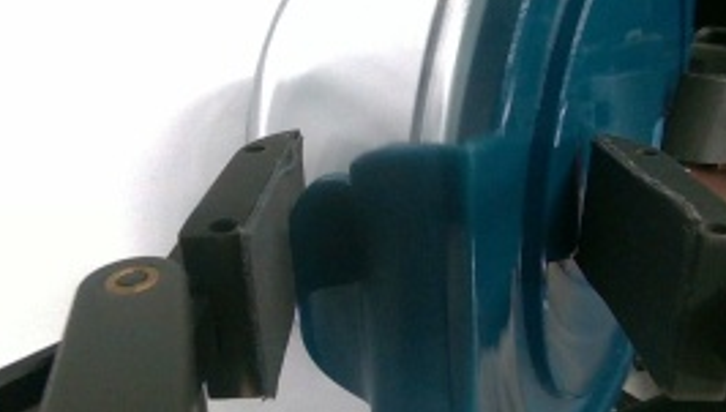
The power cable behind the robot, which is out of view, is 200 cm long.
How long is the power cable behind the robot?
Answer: The power cable is 200 cm long.
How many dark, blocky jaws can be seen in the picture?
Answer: Two jaws
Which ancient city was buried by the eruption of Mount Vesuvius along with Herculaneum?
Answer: Pompeii was buried along with Herculaneum in AD 79.
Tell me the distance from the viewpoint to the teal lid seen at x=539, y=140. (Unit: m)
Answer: 0.099 meters
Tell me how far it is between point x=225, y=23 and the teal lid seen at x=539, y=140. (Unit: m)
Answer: 0.110 meters
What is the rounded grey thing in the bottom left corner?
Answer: It looks like a metal link of the robot's hand, with a brass-coloured ring near its top.
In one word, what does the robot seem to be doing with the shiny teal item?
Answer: Grasping
